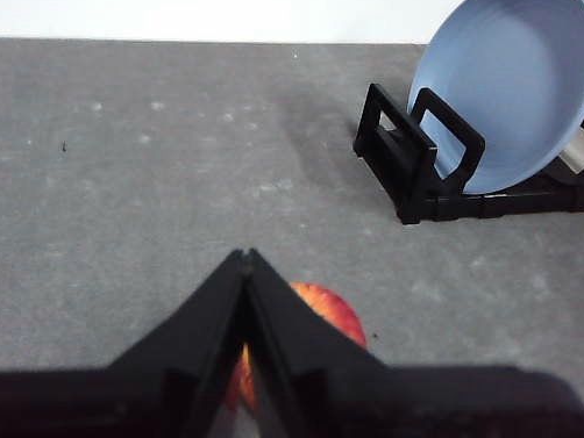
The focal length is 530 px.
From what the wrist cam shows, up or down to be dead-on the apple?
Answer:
Go down.
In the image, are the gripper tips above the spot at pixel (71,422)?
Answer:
Yes.
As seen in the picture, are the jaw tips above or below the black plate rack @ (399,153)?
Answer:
The jaw tips appear below the black plate rack @ (399,153) in the picture.
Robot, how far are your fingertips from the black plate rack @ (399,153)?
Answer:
Estimated at 38.0 centimetres.
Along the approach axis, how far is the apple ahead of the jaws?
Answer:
Around 12.9 centimetres to go.
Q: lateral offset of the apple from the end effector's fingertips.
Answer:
4.0 centimetres right.
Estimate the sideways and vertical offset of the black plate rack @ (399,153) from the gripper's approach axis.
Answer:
Move the gripper 13.9 centimetres right and 9.0 centimetres down.
